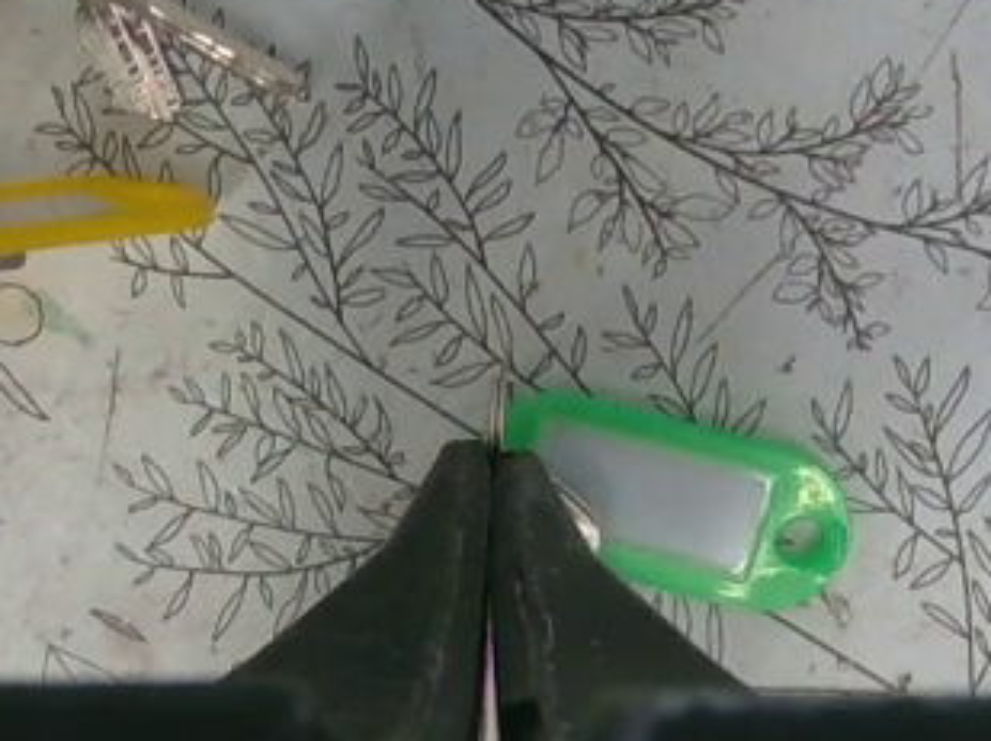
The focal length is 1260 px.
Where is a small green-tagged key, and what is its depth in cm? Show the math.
Position in the image: (719, 518)
Edges: (653, 584), (692, 425)
Size in the image = √((692 - 653)² + (584 - 425)²) = 164 px
Real size ≈ 2.1 cm
Depth = focal length · real size / size in the image = 1260 · 2.1 / 164 = 16.1 cm
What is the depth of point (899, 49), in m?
0.153
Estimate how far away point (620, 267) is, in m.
0.157
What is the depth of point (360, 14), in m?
0.152
